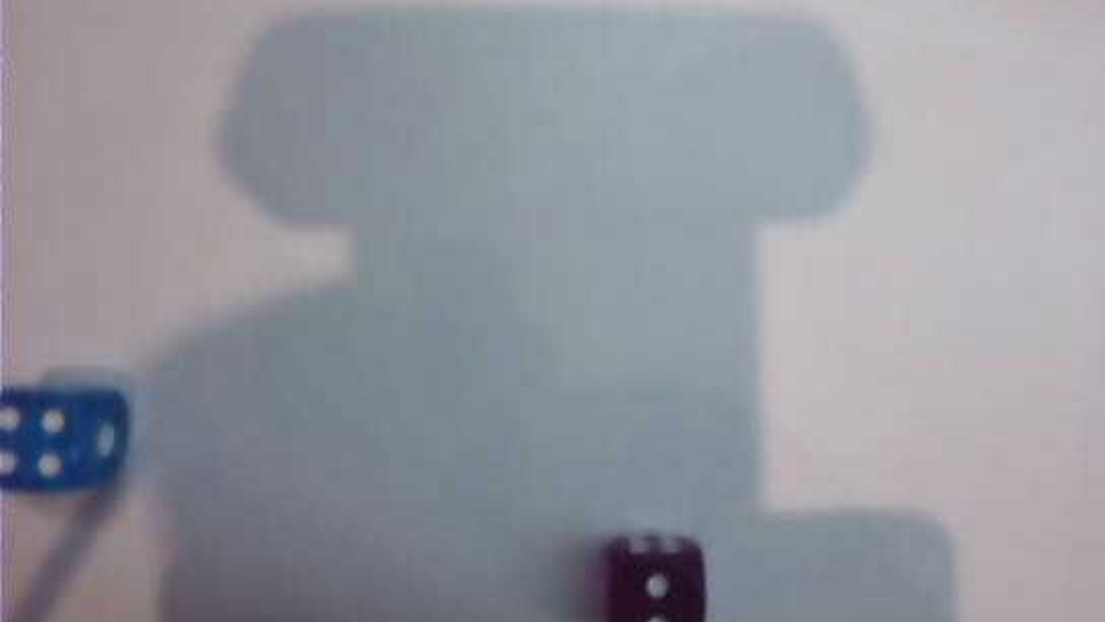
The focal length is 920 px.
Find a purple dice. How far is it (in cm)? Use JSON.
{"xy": [653, 570], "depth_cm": 11.0}
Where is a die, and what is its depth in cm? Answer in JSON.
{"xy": [61, 436], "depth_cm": 10.5}
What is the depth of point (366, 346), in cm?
11.9
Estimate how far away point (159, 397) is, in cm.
11.7
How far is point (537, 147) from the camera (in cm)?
12.2
